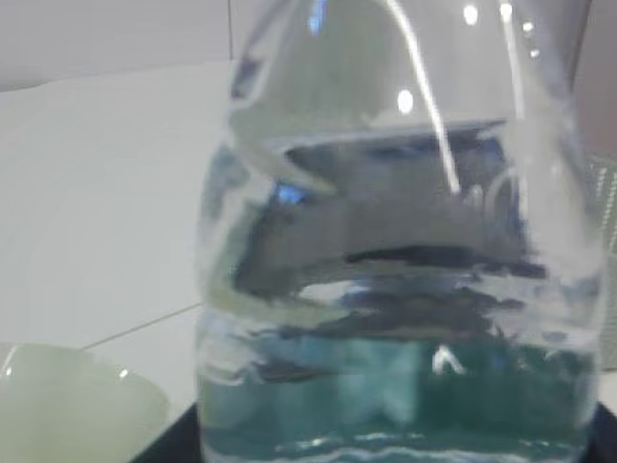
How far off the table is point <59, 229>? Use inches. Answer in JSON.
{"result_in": 0.0}

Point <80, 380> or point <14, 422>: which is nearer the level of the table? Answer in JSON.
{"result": "point <14, 422>"}

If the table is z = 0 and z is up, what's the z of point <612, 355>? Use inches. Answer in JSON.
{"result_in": 0.9}

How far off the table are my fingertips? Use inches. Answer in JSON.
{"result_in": 7.6}

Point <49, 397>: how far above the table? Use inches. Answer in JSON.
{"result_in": 1.5}

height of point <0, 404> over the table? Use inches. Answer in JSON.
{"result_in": 1.3}

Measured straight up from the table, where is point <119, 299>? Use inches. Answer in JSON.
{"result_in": 0.0}

